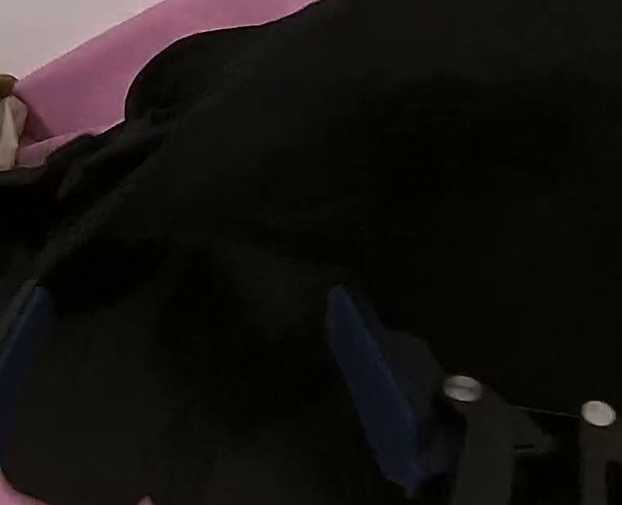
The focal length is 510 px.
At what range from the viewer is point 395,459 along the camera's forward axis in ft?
0.248

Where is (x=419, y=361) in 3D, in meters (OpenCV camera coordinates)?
(0.020, 0.019, 0.087)

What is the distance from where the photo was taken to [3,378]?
75 mm

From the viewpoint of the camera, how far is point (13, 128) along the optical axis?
1.458 ft

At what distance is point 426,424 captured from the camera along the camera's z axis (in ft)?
0.240

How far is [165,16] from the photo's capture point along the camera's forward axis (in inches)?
14.44

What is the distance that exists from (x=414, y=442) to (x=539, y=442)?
0.066 feet

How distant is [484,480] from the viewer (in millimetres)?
59

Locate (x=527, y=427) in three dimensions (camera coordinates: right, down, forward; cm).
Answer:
(3.5, 2.8, 7.0)

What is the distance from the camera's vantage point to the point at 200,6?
35.4 cm

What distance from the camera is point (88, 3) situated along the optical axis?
372mm

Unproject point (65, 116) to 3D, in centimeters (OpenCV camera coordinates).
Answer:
(-25.0, -13.7, 45.8)

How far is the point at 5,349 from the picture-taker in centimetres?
7.8
